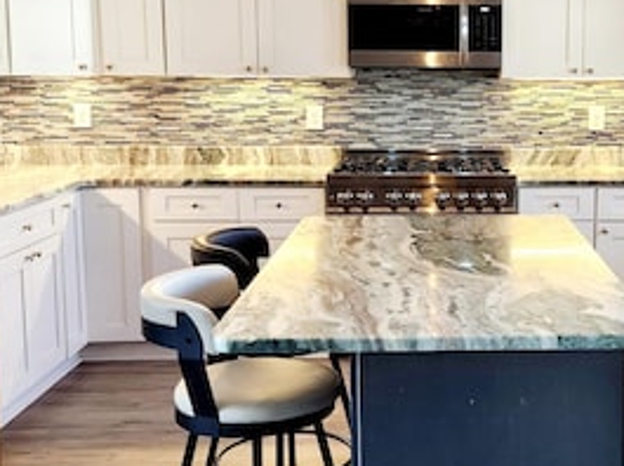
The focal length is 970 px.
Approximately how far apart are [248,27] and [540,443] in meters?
3.29

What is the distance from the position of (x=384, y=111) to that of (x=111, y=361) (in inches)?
72.9

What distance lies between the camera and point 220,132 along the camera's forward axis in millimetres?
5246

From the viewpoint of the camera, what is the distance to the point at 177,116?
17.2ft

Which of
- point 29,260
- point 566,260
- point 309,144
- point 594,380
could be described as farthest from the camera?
point 309,144

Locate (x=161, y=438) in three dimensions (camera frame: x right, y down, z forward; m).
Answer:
(-0.57, 0.80, 3.95)

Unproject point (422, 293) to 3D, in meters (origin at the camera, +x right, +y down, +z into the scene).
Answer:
(0.26, 0.14, 2.26)

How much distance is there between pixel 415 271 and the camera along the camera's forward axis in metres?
2.50

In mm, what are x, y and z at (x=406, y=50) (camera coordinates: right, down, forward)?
(463, -895, 4697)

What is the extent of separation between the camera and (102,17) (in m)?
4.96

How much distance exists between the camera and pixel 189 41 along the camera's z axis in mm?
4927

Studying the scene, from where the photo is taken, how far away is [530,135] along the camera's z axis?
198 inches

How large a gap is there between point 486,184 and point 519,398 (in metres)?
2.56

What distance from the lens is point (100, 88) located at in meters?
5.26

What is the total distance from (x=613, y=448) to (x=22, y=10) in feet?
11.8

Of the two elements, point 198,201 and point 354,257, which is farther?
point 198,201

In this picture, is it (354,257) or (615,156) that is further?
(615,156)

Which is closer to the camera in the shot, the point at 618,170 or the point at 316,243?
the point at 316,243

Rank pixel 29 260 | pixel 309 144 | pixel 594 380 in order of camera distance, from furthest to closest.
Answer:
pixel 309 144 → pixel 29 260 → pixel 594 380

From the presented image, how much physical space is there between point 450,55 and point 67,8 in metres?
1.84

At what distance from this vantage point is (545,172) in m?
4.80

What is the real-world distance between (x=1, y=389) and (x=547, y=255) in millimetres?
2320

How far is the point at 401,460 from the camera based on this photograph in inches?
81.6
